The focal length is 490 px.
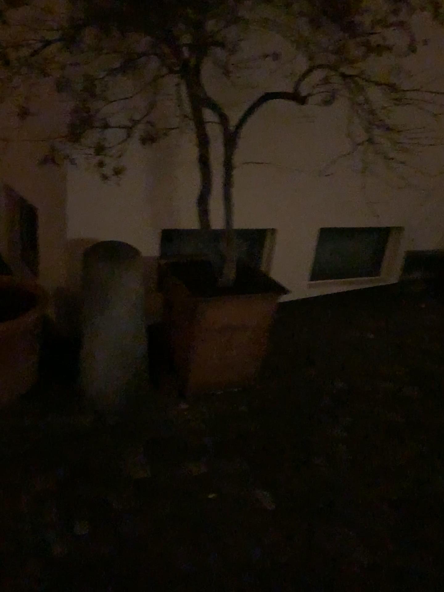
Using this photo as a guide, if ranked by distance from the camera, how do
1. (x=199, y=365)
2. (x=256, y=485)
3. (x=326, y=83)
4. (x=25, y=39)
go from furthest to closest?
(x=199, y=365) > (x=326, y=83) > (x=256, y=485) > (x=25, y=39)

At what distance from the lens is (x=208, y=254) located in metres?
2.76

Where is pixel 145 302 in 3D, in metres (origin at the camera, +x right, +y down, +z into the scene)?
(-0.35, 0.06, 2.25)

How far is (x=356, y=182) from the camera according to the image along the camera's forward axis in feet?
10.3

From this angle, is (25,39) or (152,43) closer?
(25,39)

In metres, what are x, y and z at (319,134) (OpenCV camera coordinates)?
(0.56, -0.89, 2.83)

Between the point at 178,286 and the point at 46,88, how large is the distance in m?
1.03

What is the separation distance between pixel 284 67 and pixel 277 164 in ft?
2.64

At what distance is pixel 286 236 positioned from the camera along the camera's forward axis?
3082mm

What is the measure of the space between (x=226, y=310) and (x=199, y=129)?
2.60 feet

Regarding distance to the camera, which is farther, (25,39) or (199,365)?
(199,365)

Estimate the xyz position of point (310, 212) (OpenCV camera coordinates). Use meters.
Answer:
(0.56, -0.48, 3.08)

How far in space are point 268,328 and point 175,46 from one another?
5.32 feet

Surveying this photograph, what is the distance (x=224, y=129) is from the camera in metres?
2.10

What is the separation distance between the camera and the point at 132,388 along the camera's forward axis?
2.34m

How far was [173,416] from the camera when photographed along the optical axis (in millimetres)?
2328

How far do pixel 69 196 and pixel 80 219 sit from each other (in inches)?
4.9

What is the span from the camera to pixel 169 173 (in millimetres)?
2578

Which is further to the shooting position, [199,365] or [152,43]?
[199,365]

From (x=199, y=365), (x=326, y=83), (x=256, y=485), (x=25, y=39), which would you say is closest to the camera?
(x=25, y=39)

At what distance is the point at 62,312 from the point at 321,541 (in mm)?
1666

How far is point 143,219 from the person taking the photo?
2.58m

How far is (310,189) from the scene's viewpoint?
3.00 meters
